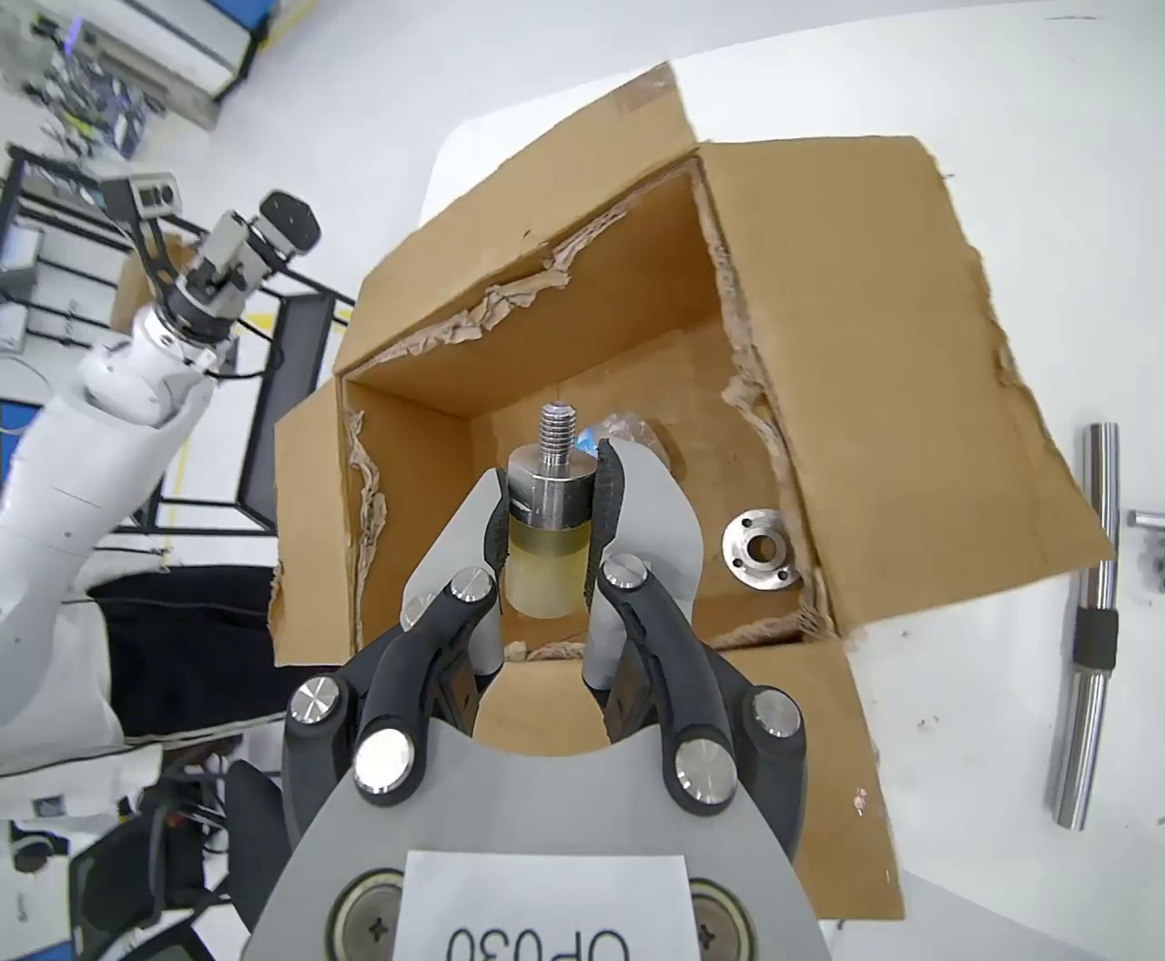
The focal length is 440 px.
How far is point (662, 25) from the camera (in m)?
1.185
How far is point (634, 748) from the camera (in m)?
0.062
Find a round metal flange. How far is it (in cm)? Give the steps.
Position in the image: (762, 551)
Edges: (745, 512), (769, 591)
Size in the image = √((769 - 745)² + (591 - 512)²) = 83 px
Physical size ≈ 5.9 cm
Distance = focal length · physical size / size in the image = 440 · 5.9 / 83 = 31.3 cm
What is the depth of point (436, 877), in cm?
5.0
